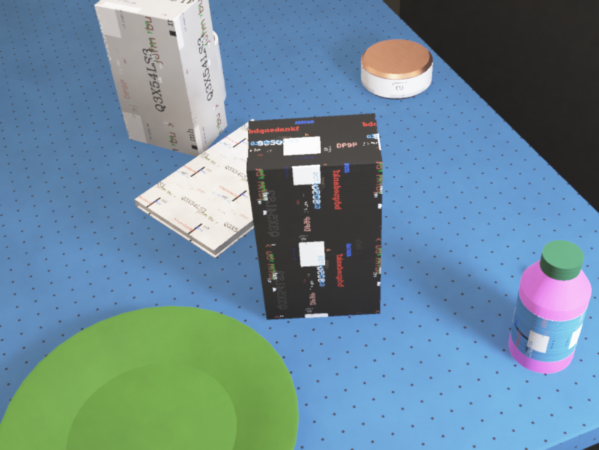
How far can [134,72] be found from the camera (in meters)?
0.832

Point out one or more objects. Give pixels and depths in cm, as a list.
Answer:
- can [396, 69]: 91.8 cm
- bottle [550, 309]: 59.2 cm
- box [165, 71]: 81.1 cm

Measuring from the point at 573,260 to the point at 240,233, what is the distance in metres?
0.327

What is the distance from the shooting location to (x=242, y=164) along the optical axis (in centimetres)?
84.6

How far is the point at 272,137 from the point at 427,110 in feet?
1.162

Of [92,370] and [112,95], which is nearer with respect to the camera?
[92,370]

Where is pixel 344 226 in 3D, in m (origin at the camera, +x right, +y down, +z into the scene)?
(0.035, 0.001, 0.624)

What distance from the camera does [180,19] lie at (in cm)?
77.1

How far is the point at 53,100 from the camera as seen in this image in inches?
38.44

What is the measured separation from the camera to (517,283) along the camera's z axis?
0.715 metres

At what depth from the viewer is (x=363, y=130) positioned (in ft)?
1.999

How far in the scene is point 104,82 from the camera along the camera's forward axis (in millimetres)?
1000

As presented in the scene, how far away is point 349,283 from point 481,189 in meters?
0.219

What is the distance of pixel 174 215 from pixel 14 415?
253 mm

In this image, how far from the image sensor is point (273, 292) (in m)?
0.676

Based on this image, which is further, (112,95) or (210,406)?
(112,95)

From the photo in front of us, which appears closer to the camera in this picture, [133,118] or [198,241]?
[198,241]

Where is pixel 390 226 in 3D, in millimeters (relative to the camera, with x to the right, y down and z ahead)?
(90, 1, 780)
